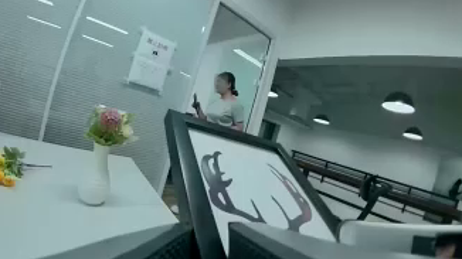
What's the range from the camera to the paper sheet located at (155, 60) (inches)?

Roughly 72.4 in

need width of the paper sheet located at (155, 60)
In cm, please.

Roughly 35.1 cm

